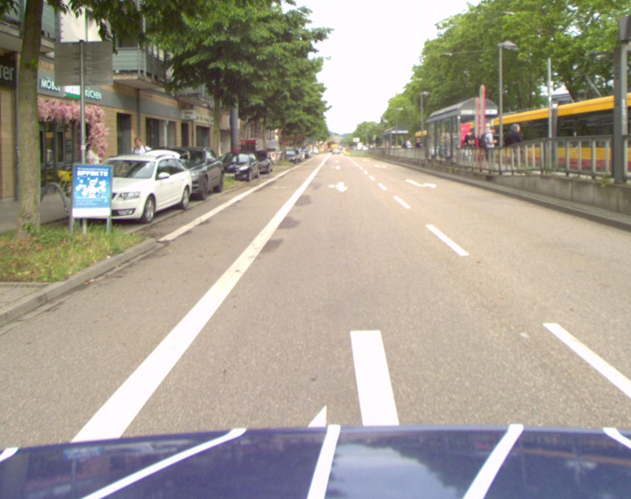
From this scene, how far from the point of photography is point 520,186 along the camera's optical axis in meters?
15.3

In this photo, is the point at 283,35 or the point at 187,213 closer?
the point at 187,213

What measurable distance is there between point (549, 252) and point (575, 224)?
285 cm

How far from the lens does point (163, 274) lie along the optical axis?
25.9 ft

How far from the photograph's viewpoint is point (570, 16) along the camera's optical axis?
154 ft

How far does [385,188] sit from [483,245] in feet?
39.2

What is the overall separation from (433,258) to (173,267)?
3.88 m

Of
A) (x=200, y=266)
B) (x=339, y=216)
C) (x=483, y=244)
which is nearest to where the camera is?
(x=200, y=266)

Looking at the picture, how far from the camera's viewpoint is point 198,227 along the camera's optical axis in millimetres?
12369

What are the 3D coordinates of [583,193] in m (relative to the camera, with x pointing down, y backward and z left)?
(-1.20, -11.32, -5.77)

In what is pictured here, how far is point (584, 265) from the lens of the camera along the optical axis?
7.19 metres

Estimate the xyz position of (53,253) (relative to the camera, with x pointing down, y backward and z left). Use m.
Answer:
(0.02, -8.08, 3.78)

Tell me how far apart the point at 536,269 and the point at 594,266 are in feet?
2.61

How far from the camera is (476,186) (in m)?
18.3

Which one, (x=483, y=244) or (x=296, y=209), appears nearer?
(x=483, y=244)

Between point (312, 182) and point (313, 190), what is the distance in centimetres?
411

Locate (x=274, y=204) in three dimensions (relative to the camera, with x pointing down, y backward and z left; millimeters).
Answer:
(-1403, -16329, 1199)

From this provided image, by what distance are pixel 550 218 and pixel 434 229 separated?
8.71 feet

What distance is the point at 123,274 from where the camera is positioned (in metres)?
7.87

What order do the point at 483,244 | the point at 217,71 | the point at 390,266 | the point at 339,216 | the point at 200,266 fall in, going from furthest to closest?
1. the point at 217,71
2. the point at 339,216
3. the point at 483,244
4. the point at 200,266
5. the point at 390,266

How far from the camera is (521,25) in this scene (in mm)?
39969

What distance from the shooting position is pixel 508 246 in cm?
869

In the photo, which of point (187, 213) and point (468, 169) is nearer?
point (187, 213)
